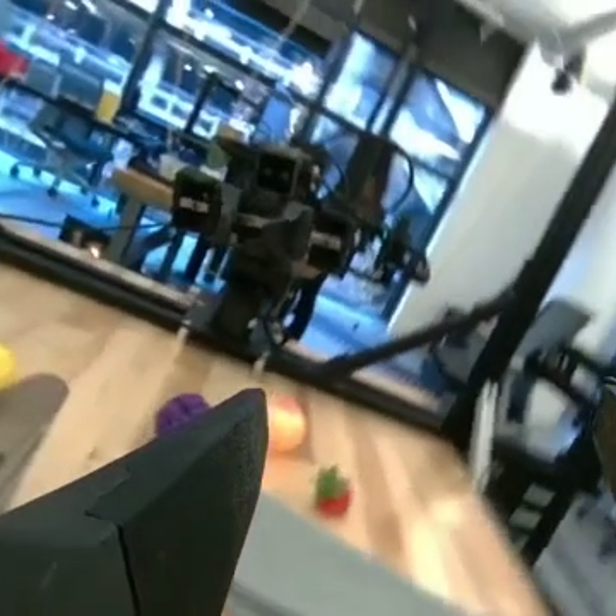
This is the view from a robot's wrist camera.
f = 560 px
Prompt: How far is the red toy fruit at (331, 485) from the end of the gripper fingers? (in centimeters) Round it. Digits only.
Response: 41

